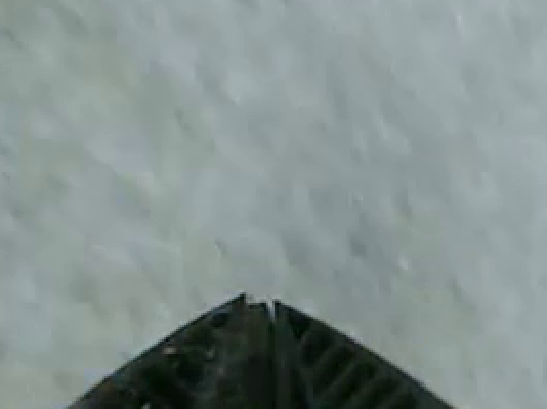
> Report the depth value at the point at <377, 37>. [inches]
14.9 in.
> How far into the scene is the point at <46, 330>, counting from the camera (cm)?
30.1 cm.
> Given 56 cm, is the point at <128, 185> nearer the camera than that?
Yes.
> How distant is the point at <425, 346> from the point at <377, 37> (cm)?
12.9 cm.
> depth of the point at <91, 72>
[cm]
31.0 cm.
